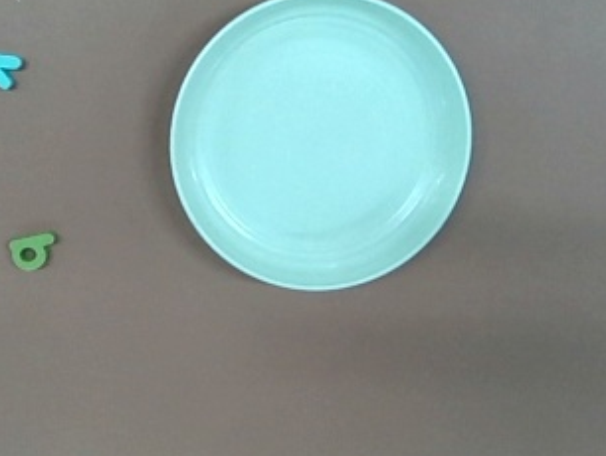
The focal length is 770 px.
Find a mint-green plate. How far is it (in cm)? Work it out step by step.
Location: (321, 139)
Edges: (171, 140), (472, 140)
Span in the image = 472 − 171 = 301 px
Actual span ≈ 19.8 cm
Depth = focal length × actual span / span in the image = 770 × 19.8 / 301 = 50.7 cm
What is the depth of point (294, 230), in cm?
54.1
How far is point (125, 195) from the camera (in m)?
0.539
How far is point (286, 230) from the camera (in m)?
0.541
